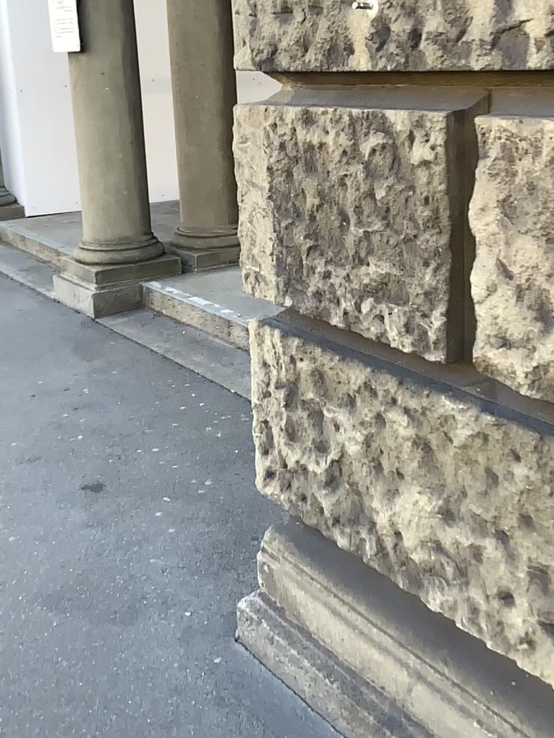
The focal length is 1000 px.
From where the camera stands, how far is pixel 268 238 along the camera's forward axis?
223 centimetres

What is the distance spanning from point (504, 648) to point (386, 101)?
101 cm

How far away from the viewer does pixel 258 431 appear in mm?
2406

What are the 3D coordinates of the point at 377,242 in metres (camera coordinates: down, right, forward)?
(-0.24, 0.19, 1.90)

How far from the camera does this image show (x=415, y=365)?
6.24 feet

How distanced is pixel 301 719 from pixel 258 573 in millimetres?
397

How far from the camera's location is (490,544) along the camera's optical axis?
181 centimetres

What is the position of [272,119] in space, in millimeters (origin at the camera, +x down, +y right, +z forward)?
(-541, -9, 2140)

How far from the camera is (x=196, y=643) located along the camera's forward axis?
2.65m

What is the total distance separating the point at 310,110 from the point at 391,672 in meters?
1.18

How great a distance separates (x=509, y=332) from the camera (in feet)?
5.39

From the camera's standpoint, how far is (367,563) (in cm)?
223

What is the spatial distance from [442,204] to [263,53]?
2.05 ft

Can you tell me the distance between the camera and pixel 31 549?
3.22m

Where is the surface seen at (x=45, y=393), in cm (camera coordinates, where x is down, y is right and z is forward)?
(11, -107, 471)

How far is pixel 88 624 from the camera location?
2.77 metres
